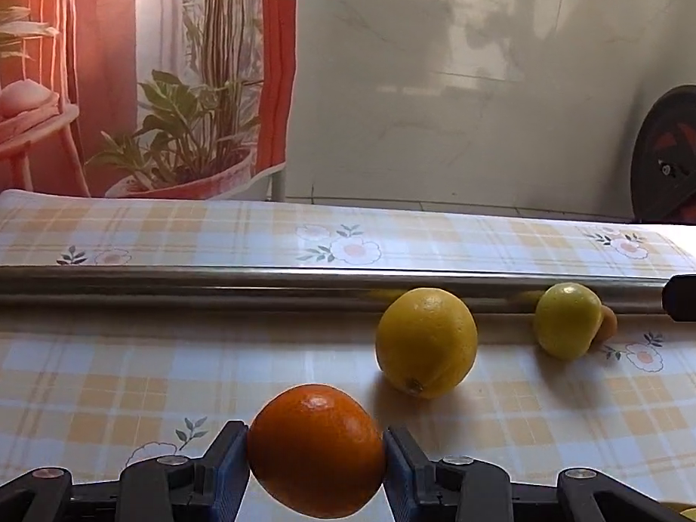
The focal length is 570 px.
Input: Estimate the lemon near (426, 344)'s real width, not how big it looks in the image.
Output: Best guess: 5.5 cm.
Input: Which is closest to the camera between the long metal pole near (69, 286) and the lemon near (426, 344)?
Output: The lemon, I think.
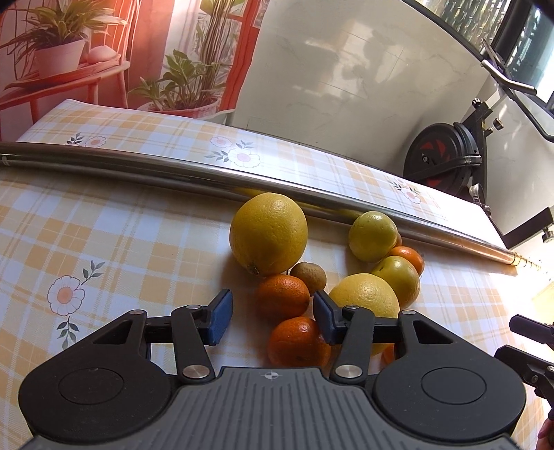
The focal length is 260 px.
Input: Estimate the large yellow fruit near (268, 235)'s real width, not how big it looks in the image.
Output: Best guess: 5.8 cm.
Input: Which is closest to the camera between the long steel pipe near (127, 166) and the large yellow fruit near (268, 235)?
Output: The large yellow fruit, I think.
